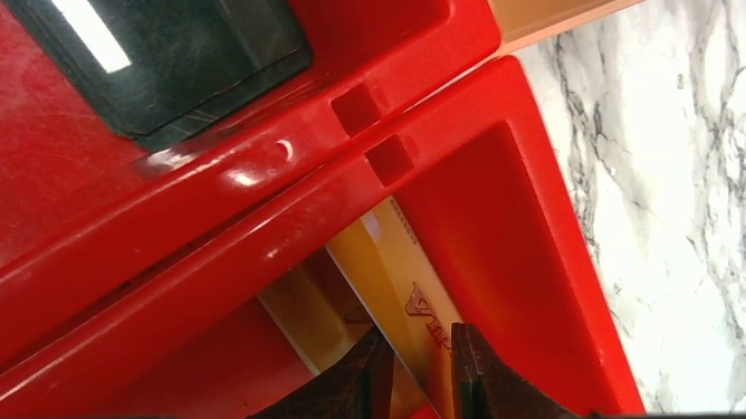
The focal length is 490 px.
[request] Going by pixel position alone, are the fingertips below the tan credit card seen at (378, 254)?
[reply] Yes
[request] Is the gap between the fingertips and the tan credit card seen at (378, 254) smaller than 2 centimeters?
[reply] No
